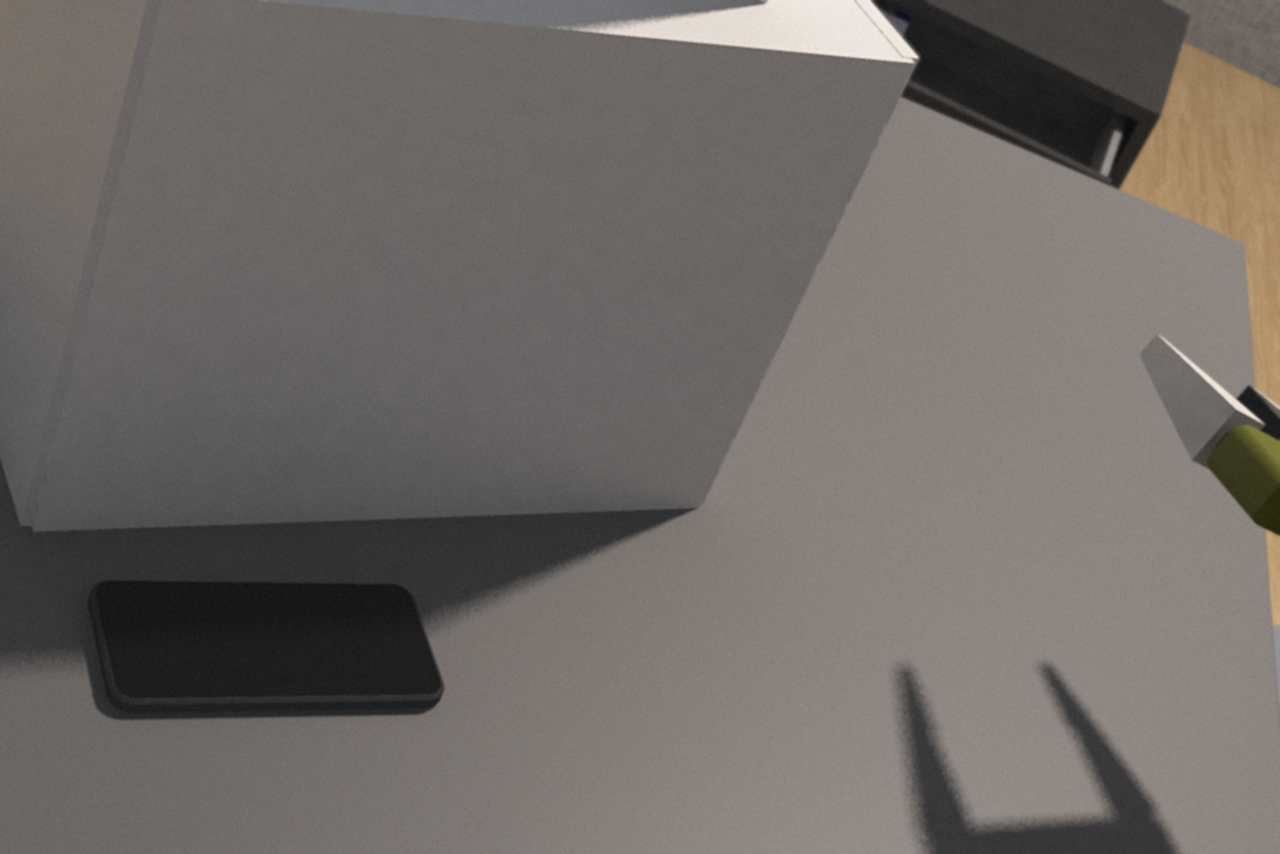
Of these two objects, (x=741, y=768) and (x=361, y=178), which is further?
(x=741, y=768)

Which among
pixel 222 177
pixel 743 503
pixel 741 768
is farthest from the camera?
pixel 743 503

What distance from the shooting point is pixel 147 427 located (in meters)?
0.919

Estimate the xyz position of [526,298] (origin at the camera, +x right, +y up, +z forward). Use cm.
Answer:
(-5.0, 5.7, 95.7)

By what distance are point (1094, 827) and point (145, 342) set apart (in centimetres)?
49.1

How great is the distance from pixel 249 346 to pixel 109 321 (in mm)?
63

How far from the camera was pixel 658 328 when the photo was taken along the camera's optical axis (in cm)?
100.5

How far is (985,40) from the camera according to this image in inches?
91.35

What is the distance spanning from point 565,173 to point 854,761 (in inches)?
11.95

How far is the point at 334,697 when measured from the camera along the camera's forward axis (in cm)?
90.9

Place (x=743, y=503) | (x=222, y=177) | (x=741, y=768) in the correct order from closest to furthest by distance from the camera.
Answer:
1. (x=222, y=177)
2. (x=741, y=768)
3. (x=743, y=503)

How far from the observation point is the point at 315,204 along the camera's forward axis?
87.4 centimetres

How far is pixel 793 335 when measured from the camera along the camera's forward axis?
1266 millimetres

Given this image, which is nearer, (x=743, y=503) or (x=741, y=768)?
(x=741, y=768)

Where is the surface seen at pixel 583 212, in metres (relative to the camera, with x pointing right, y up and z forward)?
(-0.024, 0.092, 0.936)

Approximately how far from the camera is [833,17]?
0.962 m

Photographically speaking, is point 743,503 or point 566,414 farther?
point 743,503

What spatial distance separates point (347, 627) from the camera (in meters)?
0.943

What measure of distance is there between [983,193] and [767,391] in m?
0.353

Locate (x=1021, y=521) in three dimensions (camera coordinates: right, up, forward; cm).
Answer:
(21.0, -5.2, 120.0)

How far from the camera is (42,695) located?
0.866 metres

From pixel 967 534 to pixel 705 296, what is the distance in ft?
0.831

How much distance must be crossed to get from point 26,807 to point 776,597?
1.299 feet
